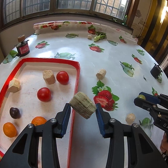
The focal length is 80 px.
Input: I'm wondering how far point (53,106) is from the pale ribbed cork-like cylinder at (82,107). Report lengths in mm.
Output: 90mm.
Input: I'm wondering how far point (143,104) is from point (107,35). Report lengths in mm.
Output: 562mm.
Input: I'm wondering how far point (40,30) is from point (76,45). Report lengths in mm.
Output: 338mm.
